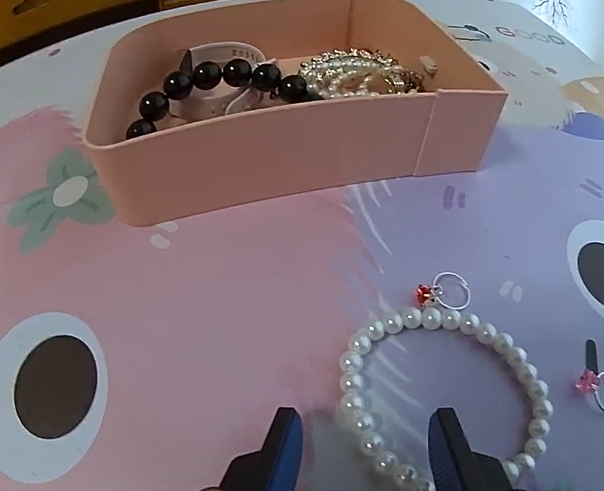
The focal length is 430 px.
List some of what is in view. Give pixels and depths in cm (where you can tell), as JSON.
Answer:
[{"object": "black bead bracelet", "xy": [209, 81]}, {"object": "pink tray", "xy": [292, 163], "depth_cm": 17.5}, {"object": "white pearl bracelet", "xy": [507, 347]}, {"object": "red stone", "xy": [447, 292], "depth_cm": 15.8}, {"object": "pink stone", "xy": [602, 392], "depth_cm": 12.8}]

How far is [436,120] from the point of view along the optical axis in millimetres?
170

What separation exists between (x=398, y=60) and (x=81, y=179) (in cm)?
19.8

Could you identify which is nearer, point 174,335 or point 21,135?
point 174,335

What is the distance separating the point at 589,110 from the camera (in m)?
0.255

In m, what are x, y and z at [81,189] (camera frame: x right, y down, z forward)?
(-0.114, -0.032, 0.199)

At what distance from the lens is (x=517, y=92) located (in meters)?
0.257

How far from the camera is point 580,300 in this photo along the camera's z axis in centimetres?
15.4

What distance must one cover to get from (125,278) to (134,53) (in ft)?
0.457

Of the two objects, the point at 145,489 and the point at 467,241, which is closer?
the point at 145,489

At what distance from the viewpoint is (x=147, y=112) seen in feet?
0.633

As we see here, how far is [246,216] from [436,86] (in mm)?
130

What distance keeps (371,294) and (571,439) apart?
0.095m

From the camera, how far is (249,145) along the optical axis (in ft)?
0.532

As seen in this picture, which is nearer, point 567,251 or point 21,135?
point 567,251

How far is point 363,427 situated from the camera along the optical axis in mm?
122

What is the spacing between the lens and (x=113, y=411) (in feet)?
0.430

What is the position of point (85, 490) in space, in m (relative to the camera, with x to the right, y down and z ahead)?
(-0.078, 0.078, 0.113)
